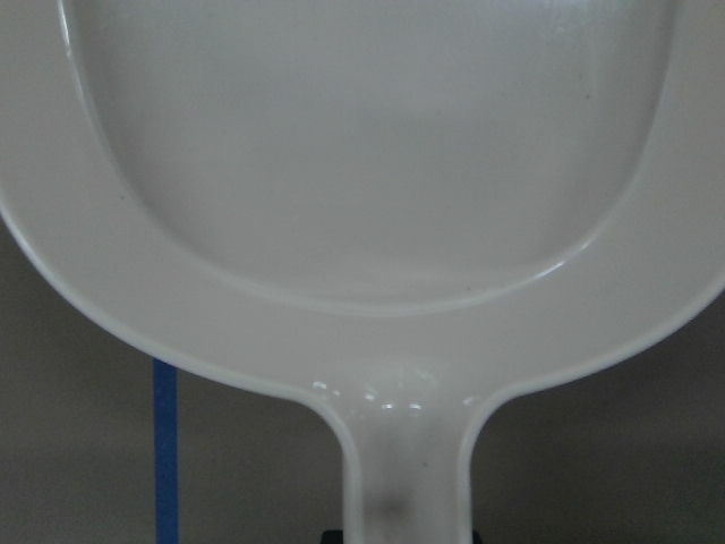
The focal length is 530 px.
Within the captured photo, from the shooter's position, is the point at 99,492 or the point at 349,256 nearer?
the point at 349,256

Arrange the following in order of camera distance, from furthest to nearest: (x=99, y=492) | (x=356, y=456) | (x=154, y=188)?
(x=99, y=492) → (x=154, y=188) → (x=356, y=456)

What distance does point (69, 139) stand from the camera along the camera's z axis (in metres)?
0.158

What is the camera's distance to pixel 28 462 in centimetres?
23.7

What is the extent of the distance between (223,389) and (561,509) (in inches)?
6.58

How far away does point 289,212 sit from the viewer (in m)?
0.179

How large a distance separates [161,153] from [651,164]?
0.161 meters

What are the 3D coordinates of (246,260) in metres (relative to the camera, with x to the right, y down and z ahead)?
(-0.039, -0.005, 0.178)

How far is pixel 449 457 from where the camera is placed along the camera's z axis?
0.130 m

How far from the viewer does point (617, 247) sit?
167 millimetres

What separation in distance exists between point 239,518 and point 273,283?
131mm

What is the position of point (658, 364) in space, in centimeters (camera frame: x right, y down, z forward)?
(13.5, 4.1, 24.0)

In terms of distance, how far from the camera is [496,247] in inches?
7.14

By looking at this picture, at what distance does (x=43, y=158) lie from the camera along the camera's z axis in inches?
5.83

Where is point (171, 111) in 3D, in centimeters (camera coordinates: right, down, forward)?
(-6.3, -5.4, 17.5)

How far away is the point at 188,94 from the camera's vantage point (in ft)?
0.573

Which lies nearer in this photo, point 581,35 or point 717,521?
point 581,35

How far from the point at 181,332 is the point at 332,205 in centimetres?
6.8

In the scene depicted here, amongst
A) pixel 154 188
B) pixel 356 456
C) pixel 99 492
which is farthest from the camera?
pixel 99 492

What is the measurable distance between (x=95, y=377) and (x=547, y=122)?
0.697 ft

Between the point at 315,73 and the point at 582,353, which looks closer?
the point at 582,353

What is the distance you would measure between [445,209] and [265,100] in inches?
2.79

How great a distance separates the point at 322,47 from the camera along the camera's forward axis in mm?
175
